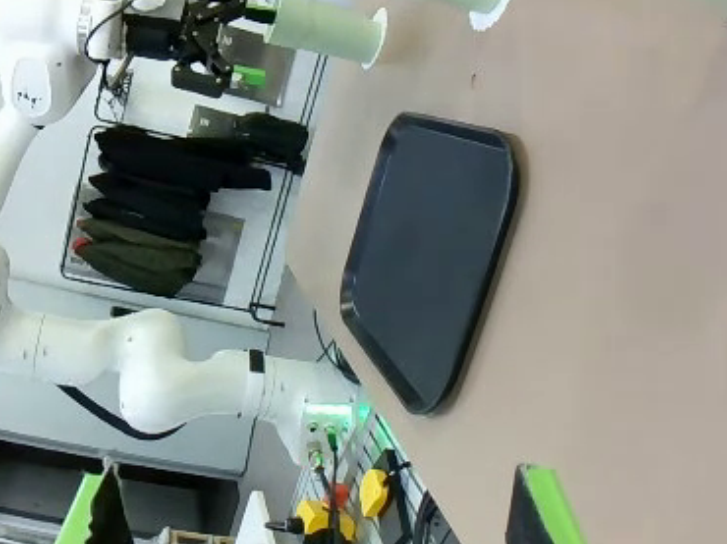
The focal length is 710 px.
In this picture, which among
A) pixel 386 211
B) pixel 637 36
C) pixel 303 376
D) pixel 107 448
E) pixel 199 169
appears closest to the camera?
pixel 637 36

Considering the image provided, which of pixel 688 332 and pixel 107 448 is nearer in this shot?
pixel 688 332

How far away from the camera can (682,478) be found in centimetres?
34.9

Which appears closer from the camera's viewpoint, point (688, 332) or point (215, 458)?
point (688, 332)

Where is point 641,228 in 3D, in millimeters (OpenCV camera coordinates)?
(176, -27, 426)

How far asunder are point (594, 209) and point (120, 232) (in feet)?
13.406

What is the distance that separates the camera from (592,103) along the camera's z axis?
19.51 inches

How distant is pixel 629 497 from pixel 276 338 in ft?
14.200

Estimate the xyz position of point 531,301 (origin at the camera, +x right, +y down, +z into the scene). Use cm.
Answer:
(12.7, 2.2, 52.8)

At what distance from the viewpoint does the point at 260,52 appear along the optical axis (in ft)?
13.857

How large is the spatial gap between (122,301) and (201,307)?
52.0cm

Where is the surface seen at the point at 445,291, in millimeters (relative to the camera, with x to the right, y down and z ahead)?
(75, 18, 653)

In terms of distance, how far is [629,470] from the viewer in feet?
1.280

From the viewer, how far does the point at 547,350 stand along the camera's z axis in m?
0.496

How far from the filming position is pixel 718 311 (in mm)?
353

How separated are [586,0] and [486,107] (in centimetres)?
16.1

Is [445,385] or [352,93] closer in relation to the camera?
[445,385]

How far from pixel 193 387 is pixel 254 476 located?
3.809 m

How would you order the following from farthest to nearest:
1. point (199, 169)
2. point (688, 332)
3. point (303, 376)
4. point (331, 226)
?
point (199, 169), point (303, 376), point (331, 226), point (688, 332)

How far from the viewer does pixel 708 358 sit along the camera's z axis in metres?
0.353

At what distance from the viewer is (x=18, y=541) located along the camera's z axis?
3466 millimetres

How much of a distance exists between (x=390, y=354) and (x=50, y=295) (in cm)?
412.9

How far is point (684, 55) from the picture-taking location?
407 mm
